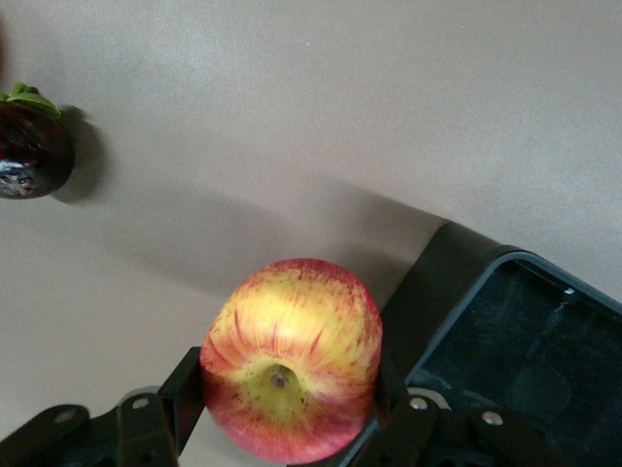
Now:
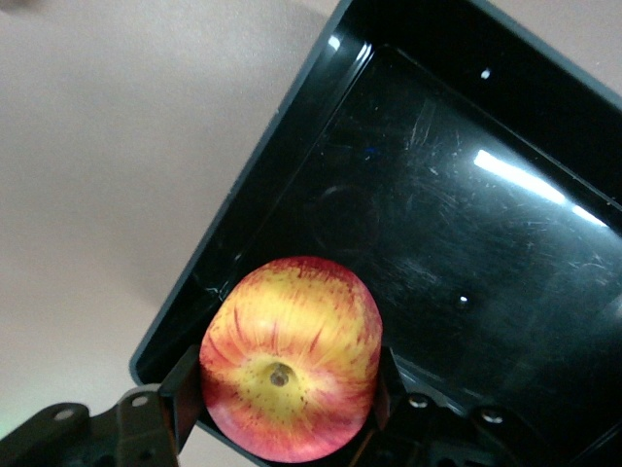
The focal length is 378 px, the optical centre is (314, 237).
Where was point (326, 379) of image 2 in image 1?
moved
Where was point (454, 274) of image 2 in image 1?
[520, 413]
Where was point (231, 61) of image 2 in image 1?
[300, 240]
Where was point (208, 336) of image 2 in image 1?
moved
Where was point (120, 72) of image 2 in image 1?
[186, 252]
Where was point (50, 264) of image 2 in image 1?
hidden
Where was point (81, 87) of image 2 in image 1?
[145, 265]
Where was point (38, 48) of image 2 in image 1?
[100, 232]
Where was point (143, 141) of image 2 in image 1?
[211, 312]
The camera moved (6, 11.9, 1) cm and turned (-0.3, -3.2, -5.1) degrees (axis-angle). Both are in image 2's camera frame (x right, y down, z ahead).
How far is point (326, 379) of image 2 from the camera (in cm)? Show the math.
Same point in image 1: it moved, so can't triangulate
Depth by eye ≈ 12.3 cm
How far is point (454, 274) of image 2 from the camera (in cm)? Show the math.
Same point in image 1: (520, 413)
Lens distortion: small
Without the rotation = (520, 413) rotated by (0.3, 3.2, 5.1) degrees = (531, 435)
Disparity in y = 435 - 274 = 161 px
Pixels from centre = 435 - 237 = 198 px
Depth = (focal length * move down - pixels from centre * move ahead) / disparity = (378 * 11.9 - 198 * 1) / 161 = (4498.2 - 198) / 161 = 4300.2 / 161 = 26.7 cm
